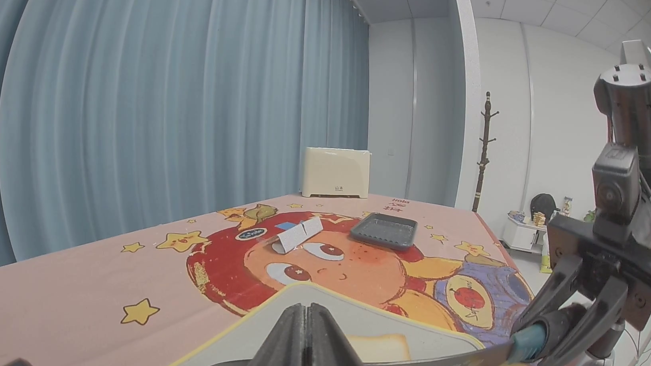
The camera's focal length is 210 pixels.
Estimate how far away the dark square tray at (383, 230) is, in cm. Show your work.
Real size ≈ 11.3 cm
Edge pixels: (355, 225), (414, 237)
Size in the image = sqrt((414 - 355)^2 + (237 - 225)^2) = 60 px
Distance from the camera = focal length * real size / size in the image = 210 * 11.3 / 60 = 39.5 cm
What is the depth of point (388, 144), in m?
2.626
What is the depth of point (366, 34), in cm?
231.3
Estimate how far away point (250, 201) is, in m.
1.238
